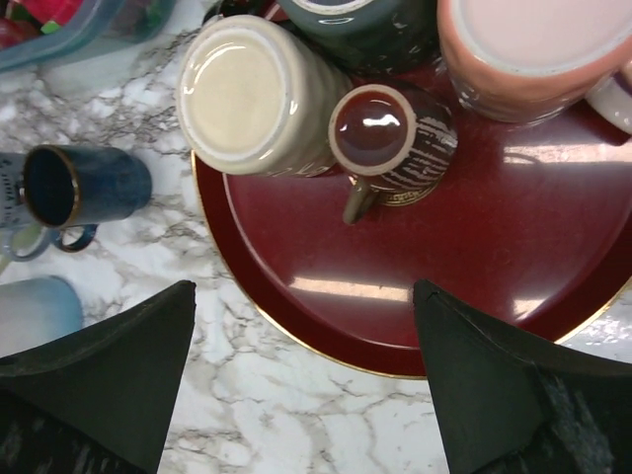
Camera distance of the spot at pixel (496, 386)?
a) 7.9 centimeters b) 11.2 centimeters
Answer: a)
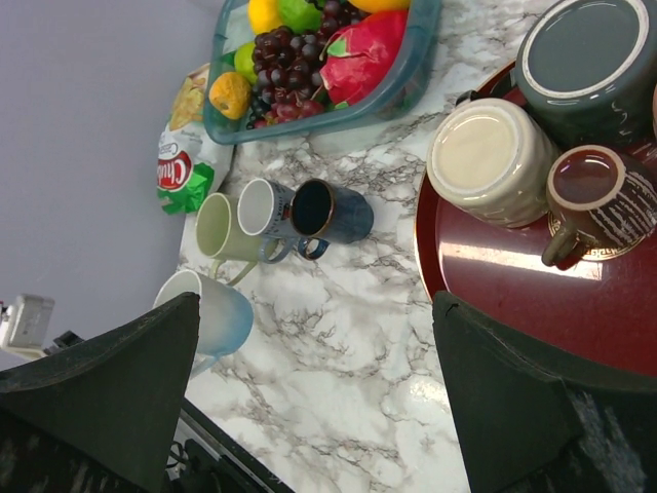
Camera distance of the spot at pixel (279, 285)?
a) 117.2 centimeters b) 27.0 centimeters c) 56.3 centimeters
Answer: c)
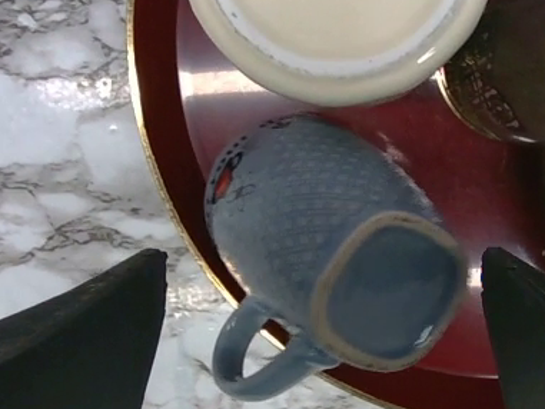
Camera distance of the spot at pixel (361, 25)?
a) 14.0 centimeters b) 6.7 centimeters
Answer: a)
